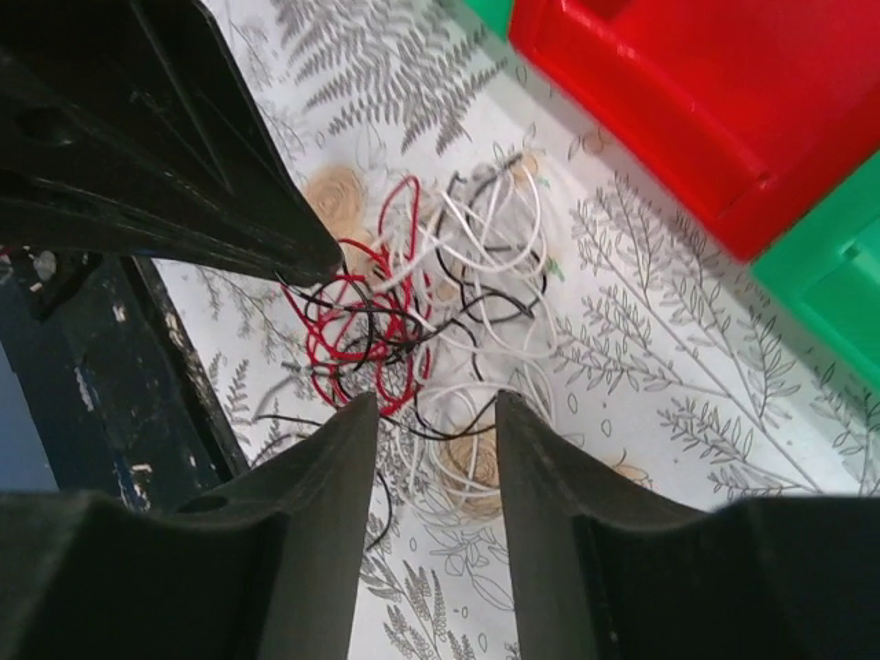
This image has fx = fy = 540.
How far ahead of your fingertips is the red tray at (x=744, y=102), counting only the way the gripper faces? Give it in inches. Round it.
4

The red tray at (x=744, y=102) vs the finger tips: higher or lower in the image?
higher

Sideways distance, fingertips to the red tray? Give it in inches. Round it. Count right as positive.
+4

